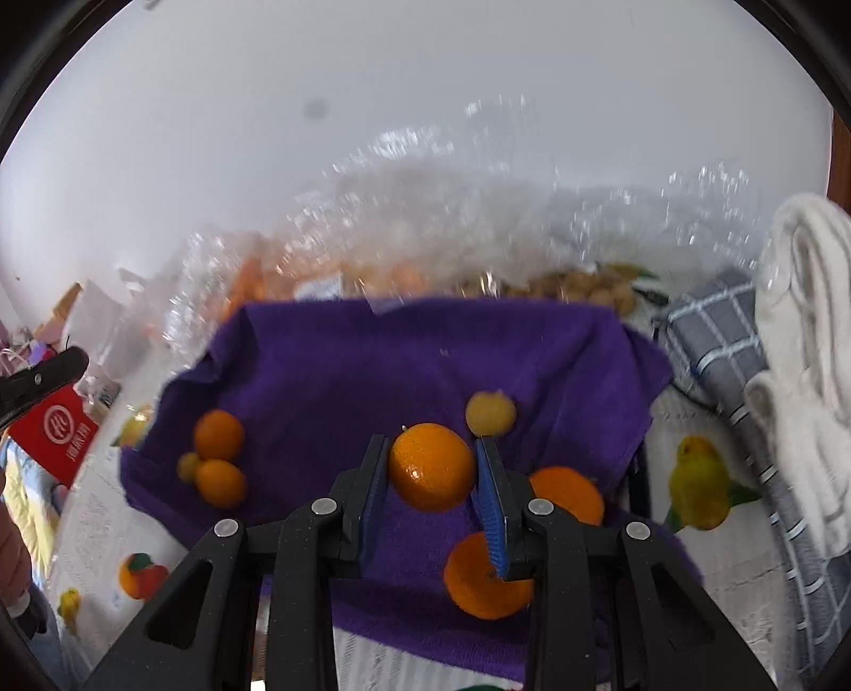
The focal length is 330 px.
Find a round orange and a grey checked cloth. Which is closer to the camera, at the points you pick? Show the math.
Round orange: pixel (432, 466), depth ≈ 10.0 cm
Grey checked cloth: pixel (707, 332), depth ≈ 16.5 cm
Compare the depths: 10.0 < 16.5
Answer: round orange
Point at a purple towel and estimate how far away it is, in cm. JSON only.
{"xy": [314, 377], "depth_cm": 24.0}
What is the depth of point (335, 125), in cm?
24.6
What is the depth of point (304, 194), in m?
0.296
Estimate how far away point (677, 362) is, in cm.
19.5
